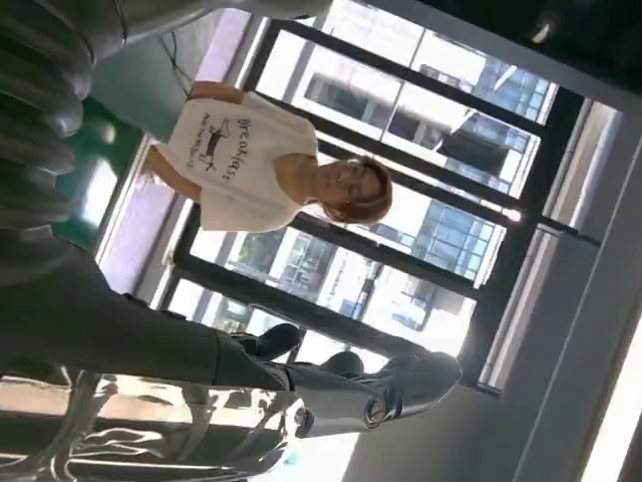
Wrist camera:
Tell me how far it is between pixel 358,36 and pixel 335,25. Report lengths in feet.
0.6

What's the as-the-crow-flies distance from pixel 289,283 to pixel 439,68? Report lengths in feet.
6.0

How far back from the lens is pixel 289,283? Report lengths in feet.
9.3

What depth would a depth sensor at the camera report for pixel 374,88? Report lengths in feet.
9.9

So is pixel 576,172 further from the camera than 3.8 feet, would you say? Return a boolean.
True

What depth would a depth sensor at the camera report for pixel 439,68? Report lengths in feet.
9.8

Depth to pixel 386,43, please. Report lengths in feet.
9.9

